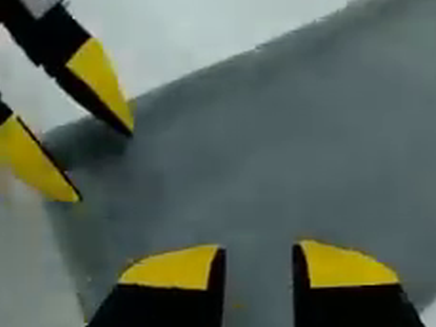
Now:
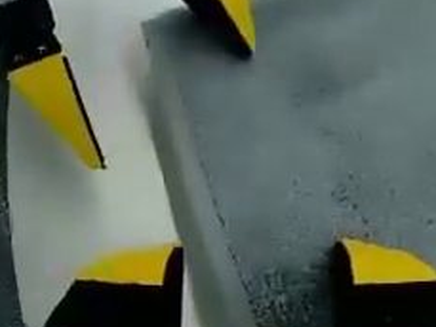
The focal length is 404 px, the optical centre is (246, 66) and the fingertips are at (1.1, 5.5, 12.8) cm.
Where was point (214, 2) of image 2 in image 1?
[90, 93]
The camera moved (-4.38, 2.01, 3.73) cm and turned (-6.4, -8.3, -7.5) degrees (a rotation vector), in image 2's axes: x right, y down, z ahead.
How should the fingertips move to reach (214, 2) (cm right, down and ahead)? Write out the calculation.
Match in image 1: (90, 93)
Lens distortion: too large to triangulate
Estimated depth: about 17.0 cm
Right of the camera = (x - centre x) * depth / focal length = (214 - 246) * 17.0 / 404 = -1.3 cm
Down from the camera = (y - centre y) * depth / focal length = (2 - 66) * 17.0 / 404 = -2.7 cm
From the fingertips = (right, down, depth) - fingertips = (-1.3, -2.7, 17.0) - (1.1, 5.5, 12.8) = (-2.4, -8.2, 4.2) cm
Between the fingers? no
